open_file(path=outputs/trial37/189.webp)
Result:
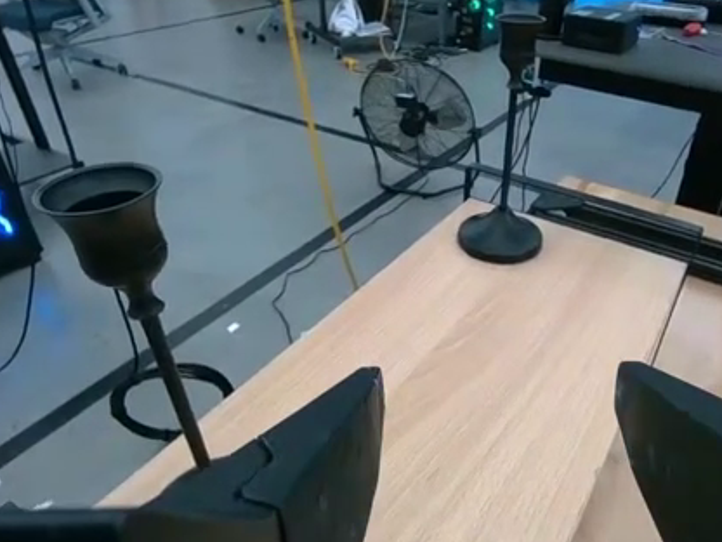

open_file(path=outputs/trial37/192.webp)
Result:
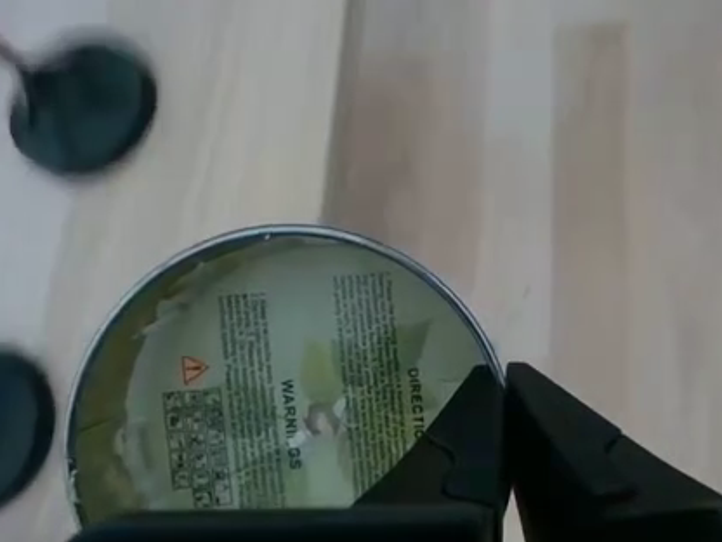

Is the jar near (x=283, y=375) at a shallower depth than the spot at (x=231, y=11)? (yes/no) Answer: yes
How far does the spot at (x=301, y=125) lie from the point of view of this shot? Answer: 0.26 m
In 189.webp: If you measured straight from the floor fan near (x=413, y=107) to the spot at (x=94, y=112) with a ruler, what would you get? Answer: 1.96 m
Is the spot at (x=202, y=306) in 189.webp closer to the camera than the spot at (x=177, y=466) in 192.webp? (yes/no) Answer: no
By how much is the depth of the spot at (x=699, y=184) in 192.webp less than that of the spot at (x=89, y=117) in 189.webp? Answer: 3.02 m
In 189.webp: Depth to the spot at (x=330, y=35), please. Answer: 4.54 m
